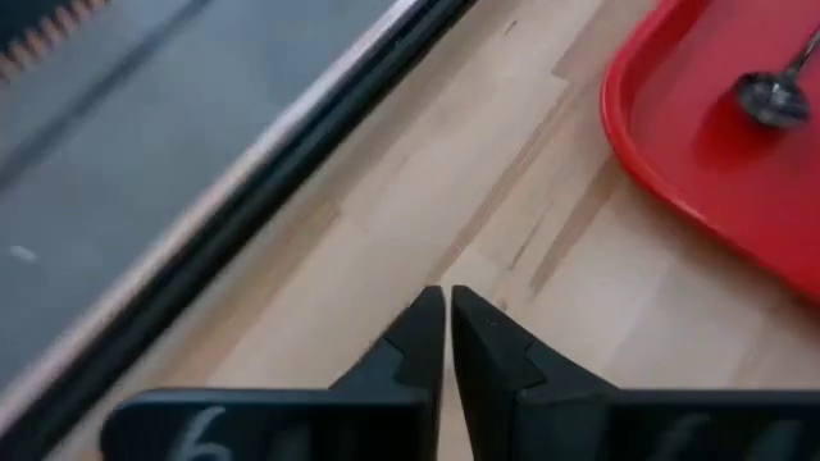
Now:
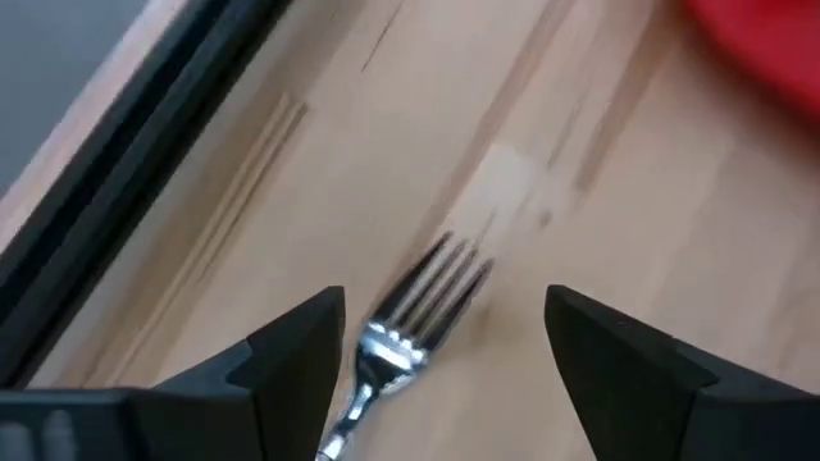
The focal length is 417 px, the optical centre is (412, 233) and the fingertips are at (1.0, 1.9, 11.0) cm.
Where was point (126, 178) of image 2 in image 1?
[216, 246]
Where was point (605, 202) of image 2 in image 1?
[554, 301]
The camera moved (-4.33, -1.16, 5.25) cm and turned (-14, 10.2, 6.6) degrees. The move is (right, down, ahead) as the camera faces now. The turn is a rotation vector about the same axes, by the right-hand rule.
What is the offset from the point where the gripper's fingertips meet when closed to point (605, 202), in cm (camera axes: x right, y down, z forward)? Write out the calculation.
Same point in image 1: (554, 301)
Lens distortion: small
Without the rotation = (554, 301) rotated by (14, -10.2, -6.6) degrees = (475, 186)
Shift in x = 475 − 605 = -130 px
Pixels from centre = 475 − 412 = 63 px
Depth = (focal length × move right − pixels from centre × move ahead) / shift = (417 × (-4.33) − 63 × 5.25) / (-130) = (-1805.61 − 330.75) / (-130) = -2136.36 / (-130) = 16.4 cm
Right of the camera = (x − centre x) × depth / focal length = (605 − 412) × 16.4 / 417 = 7.6 cm
Down from the camera = (y − centre y) × depth / focal length = (202 − 233) × 16.4 / 417 = -1.2 cm
From the fingertips = (right, down, depth) − fingertips = (7.6, -1.2, 16.4) − (1.0, 1.9, 11.0) = (6.6, -3.1, 5.4) cm
Would closing now pinch that exact spot? no
